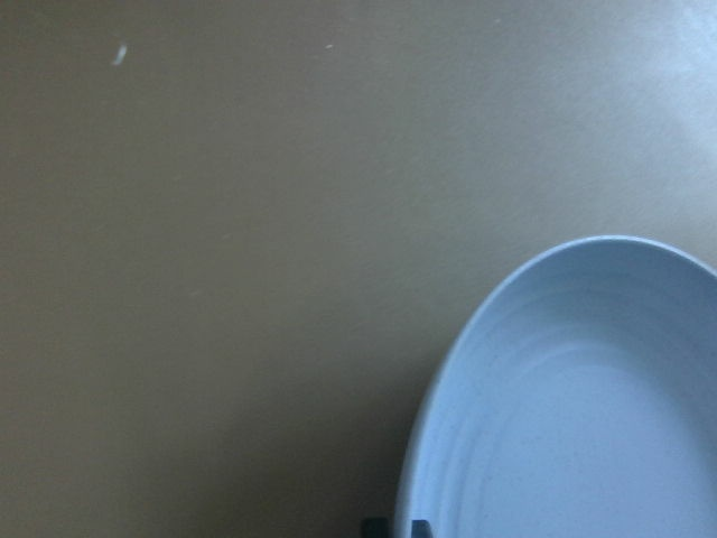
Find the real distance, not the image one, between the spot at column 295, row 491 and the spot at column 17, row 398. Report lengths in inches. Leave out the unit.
3.6

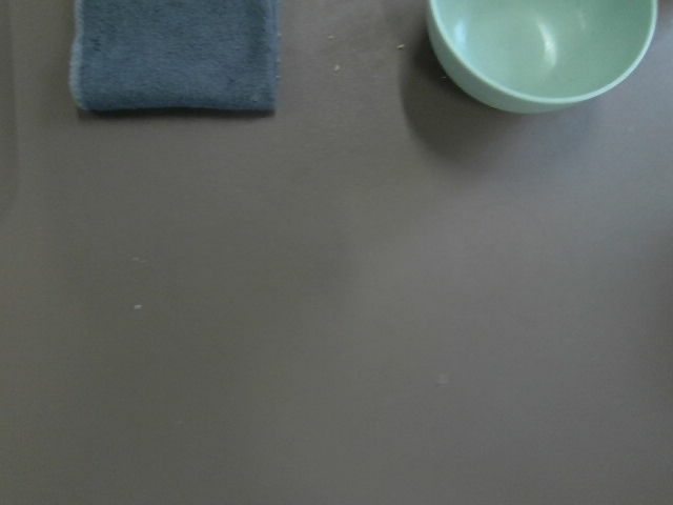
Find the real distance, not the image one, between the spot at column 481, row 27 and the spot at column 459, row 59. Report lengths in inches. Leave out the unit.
3.2

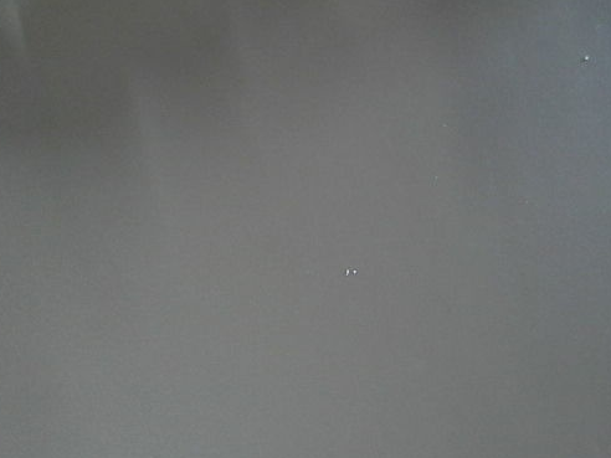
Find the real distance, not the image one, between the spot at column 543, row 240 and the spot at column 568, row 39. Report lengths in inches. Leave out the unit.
4.4

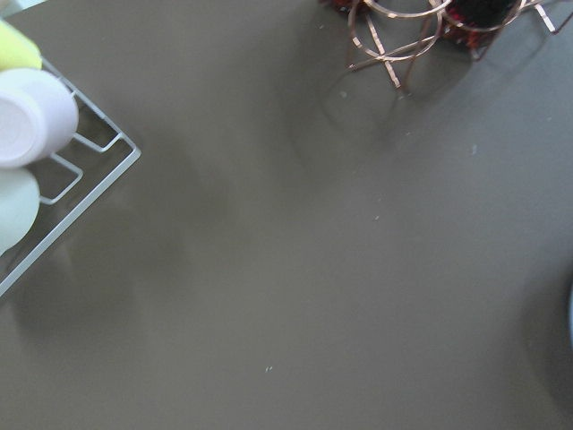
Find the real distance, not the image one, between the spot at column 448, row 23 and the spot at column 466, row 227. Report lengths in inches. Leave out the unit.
8.3

